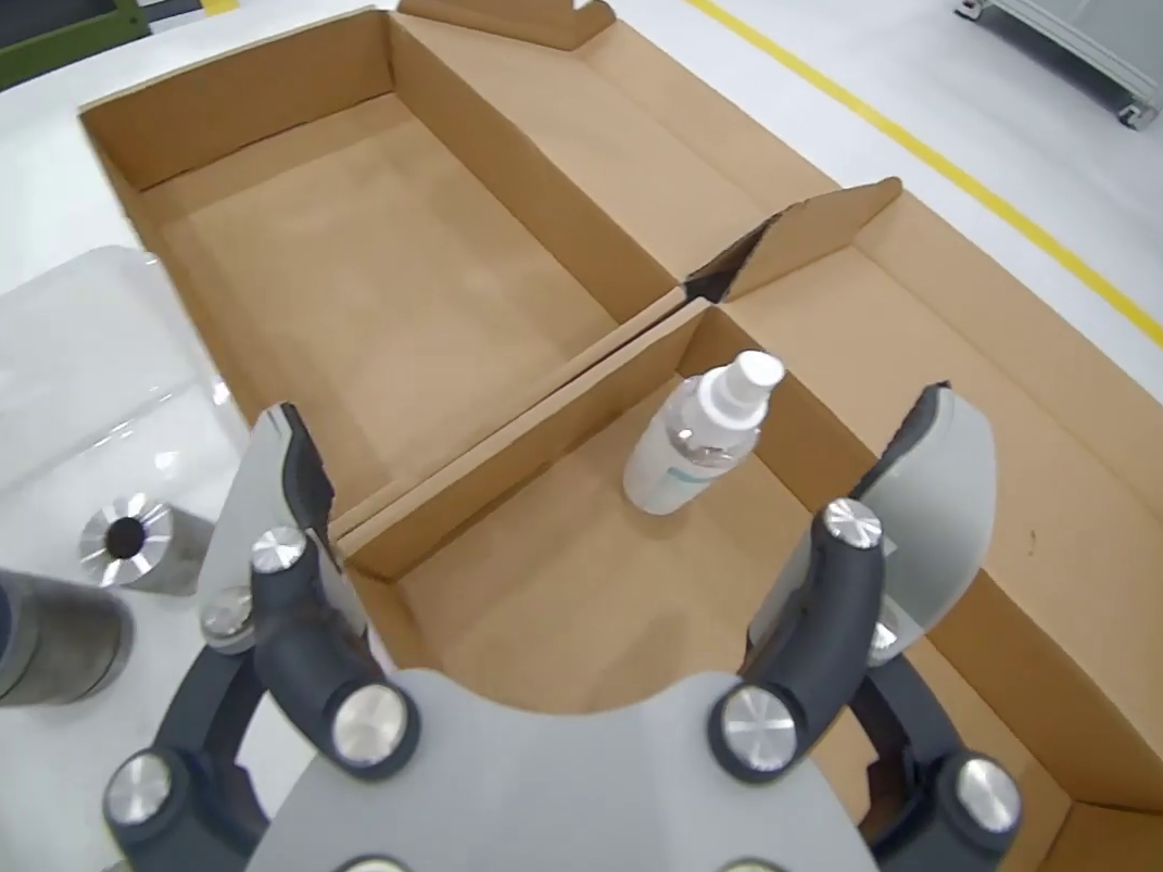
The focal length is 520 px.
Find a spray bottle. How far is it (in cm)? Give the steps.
Location: (696, 441)
Edge pixels: (665, 401), (744, 461)
Apparent size = √((744 - 665)² + (461 - 401)²) = 99 px
Actual size ≈ 3.9 cm
Depth = focal length × actual size / apparent size = 520 × 3.9 / 99 = 20.5 cm
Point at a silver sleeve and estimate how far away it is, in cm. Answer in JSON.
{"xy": [134, 542], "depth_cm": 21.5}
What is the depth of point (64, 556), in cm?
24.9
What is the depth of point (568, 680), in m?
0.244
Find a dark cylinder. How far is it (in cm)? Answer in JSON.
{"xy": [14, 647], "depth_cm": 17.5}
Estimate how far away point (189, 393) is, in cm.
29.2
